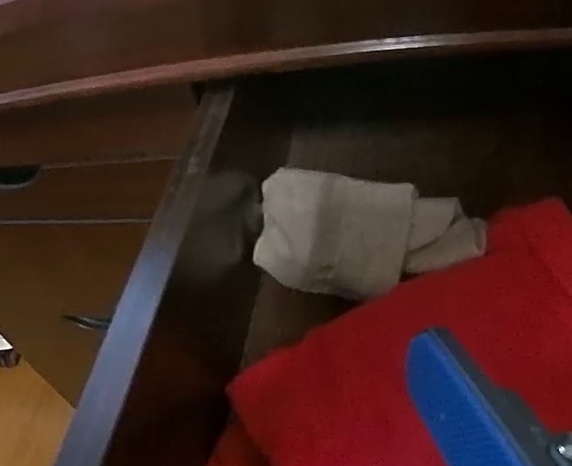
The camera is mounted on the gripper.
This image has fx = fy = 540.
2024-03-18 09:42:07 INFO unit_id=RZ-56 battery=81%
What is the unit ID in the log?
The unit ID is RZ-56.
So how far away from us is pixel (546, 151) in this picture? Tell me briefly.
26.5 cm, roughly.
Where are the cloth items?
Inside an open drawer
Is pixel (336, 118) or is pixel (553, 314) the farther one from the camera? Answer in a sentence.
It would be pixel (336, 118).
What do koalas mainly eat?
Eucalyptus leaves
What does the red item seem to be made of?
It seems to be made of soft fabric.
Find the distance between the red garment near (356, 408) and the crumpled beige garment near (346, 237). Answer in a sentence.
That's roughly 7.1 cm.
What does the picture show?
A folded beige cloth item and a red cloth item lie in an open dark wooden drawer, with a blue gripper finger in the foreground.
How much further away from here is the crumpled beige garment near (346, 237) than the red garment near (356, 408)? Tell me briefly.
Around 4.9 cm deeper.
